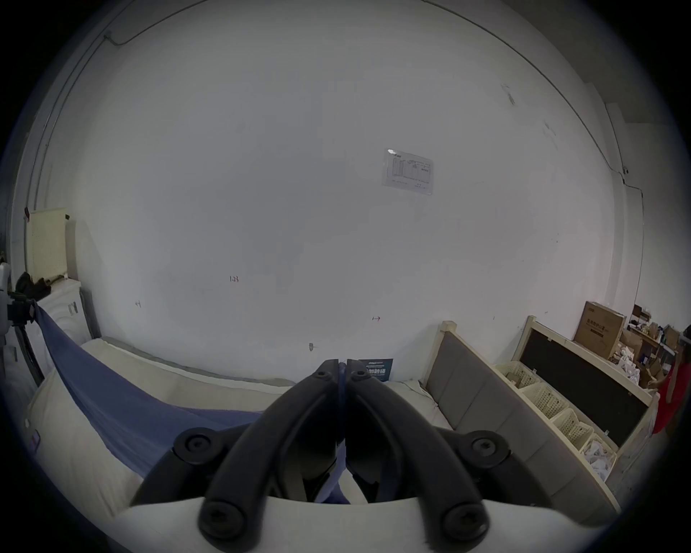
Please tell me the depth of pixel x=417, y=366 as seen from the camera. [m] No need to be exact.
Roughly 0.96 metres
Which one's nearer, pixel x=468, y=309 or pixel x=252, y=113?
Pixel x=252, y=113
Report the depth value at pixel x=399, y=309. [m] No need to be exact.
Roughly 0.87 metres
Can you tell how far pixel x=393, y=153 is from the camera, in m? No need to be exact.
Roughly 0.72 metres
For the log: distance between pixel x=417, y=366 and pixel x=468, y=309, in m? No need to be exact.
Roughly 0.40 metres
Find the distance between pixel x=338, y=147 and the camera. [m] No need to be exact.
Roughly 0.69 metres
Quick check: how far is pixel x=393, y=153 from pixel x=433, y=347, in m? No need to be exact.
Roughly 0.88 metres
